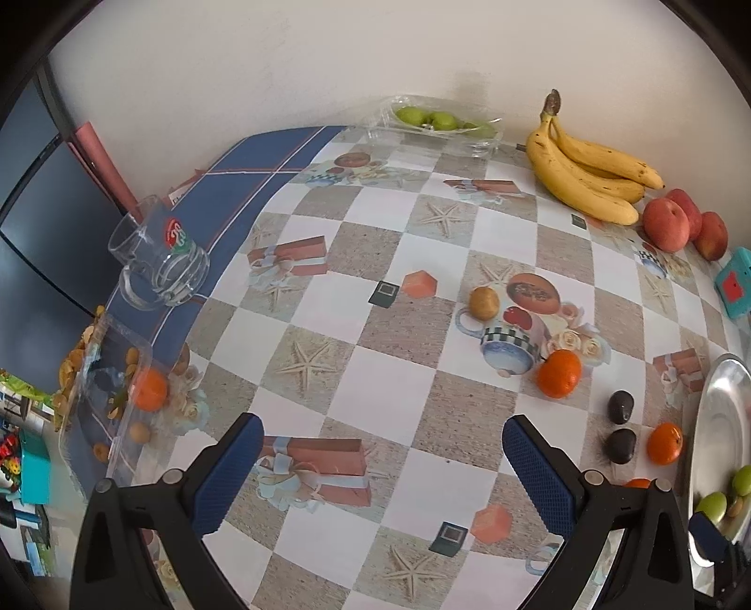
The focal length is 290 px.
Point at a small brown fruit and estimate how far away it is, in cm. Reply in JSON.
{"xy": [482, 302], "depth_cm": 21.3}
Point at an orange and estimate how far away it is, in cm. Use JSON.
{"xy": [151, 390], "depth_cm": 21.1}
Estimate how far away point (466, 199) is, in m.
0.29
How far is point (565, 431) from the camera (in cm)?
17.9
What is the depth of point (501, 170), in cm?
31.7
